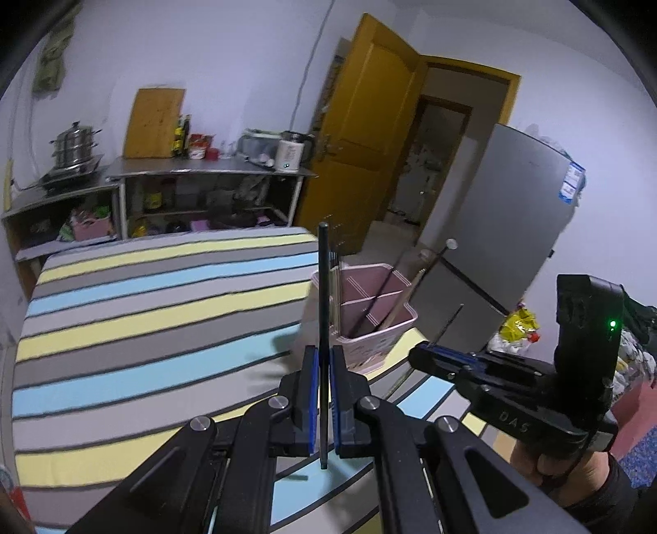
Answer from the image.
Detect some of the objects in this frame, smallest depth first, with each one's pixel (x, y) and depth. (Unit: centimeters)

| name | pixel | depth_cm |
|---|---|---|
| pink basket | [364, 353] | 33.3 |
| gray refrigerator | [522, 192] | 79.9 |
| wooden cutting board | [155, 113] | 93.2 |
| yellow plastic bag | [522, 323] | 105.6 |
| red cup | [212, 153] | 125.5 |
| wooden door | [367, 122] | 149.2 |

